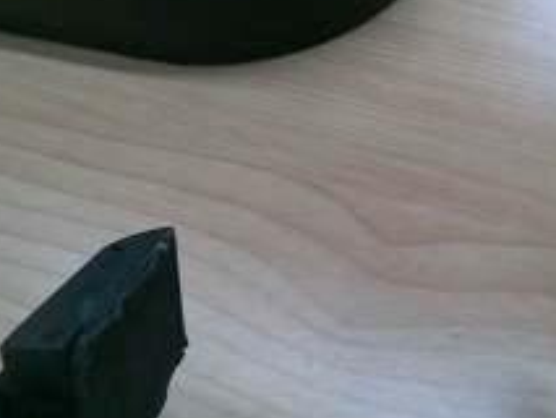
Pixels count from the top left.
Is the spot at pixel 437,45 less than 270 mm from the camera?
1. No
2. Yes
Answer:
2. Yes
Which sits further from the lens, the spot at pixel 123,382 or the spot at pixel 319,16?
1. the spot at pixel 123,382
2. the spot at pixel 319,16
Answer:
2. the spot at pixel 319,16
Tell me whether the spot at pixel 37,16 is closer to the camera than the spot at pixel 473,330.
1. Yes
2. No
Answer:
2. No
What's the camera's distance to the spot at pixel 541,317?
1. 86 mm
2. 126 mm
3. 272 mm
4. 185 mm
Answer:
2. 126 mm
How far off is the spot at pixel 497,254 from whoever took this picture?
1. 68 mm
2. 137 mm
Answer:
2. 137 mm
